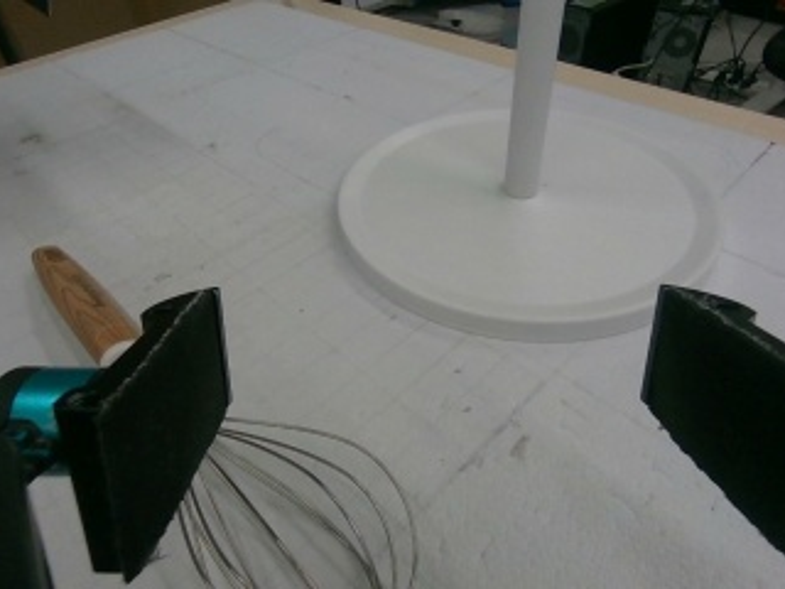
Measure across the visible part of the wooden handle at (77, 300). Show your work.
Physical size: about 2.4 cm
Endpoints: (62, 313), (100, 282)
Apparent size = sqrt((100 - 62)^2 + (313 - 282)^2) = 49 px
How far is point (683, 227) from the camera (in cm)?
26.8
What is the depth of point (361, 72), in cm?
47.3
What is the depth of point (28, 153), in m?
0.402
